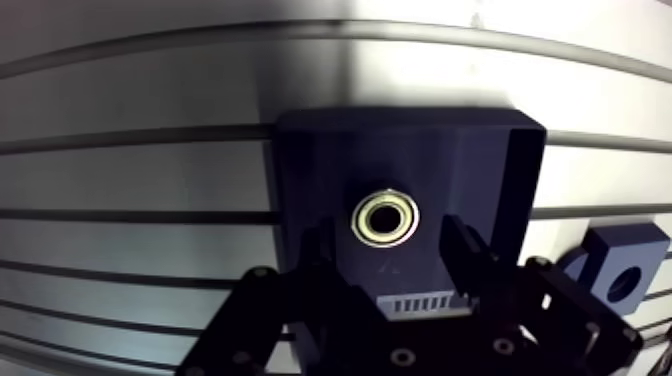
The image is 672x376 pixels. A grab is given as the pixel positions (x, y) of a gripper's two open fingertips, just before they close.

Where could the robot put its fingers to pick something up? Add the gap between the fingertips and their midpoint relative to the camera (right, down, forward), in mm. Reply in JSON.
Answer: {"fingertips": [[329, 229], [427, 199]], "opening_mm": 54, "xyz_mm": [29, 12, 198]}

